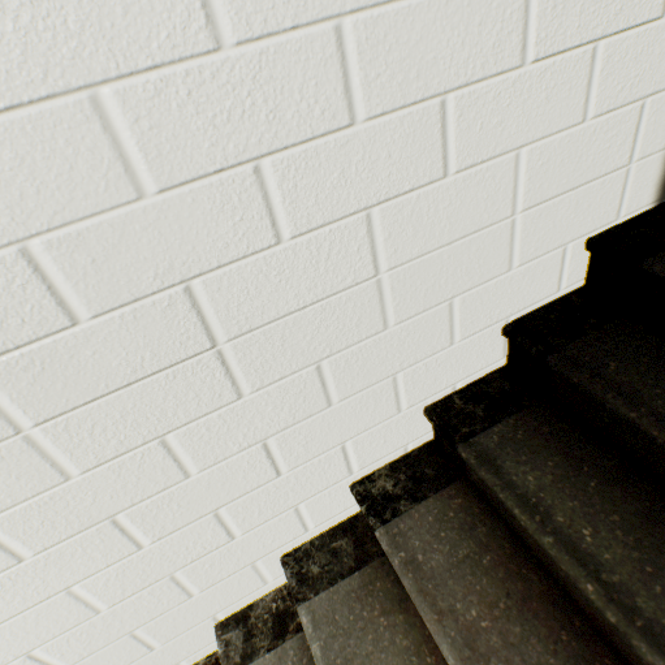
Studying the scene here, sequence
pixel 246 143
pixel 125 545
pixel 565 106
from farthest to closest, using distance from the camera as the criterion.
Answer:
pixel 125 545 → pixel 565 106 → pixel 246 143

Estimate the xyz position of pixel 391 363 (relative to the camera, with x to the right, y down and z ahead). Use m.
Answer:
(0.16, 0.08, 1.15)

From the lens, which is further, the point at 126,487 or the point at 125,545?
the point at 125,545

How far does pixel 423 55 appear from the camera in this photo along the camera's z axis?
0.76 meters

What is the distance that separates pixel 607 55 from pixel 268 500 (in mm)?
1408

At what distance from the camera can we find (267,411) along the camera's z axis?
105cm

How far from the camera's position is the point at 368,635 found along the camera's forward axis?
119 centimetres

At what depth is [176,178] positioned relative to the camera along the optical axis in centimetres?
69

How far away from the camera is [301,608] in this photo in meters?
1.28

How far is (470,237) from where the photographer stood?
40.9 inches

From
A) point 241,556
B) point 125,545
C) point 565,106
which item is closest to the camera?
point 565,106

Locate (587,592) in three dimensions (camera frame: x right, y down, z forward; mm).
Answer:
(528, 538, 889)

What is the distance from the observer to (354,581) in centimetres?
131

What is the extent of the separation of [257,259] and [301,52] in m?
0.36

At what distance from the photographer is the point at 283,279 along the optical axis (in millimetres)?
874

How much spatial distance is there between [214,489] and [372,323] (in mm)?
610

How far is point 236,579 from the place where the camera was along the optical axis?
1.37m

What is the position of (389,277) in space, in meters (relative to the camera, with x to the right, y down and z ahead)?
(0.14, -0.13, 1.00)

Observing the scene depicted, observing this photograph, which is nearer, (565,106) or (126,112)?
(126,112)

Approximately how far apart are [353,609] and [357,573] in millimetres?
98

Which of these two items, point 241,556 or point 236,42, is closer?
point 236,42

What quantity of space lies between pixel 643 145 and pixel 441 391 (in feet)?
2.87

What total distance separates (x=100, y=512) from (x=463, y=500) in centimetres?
98
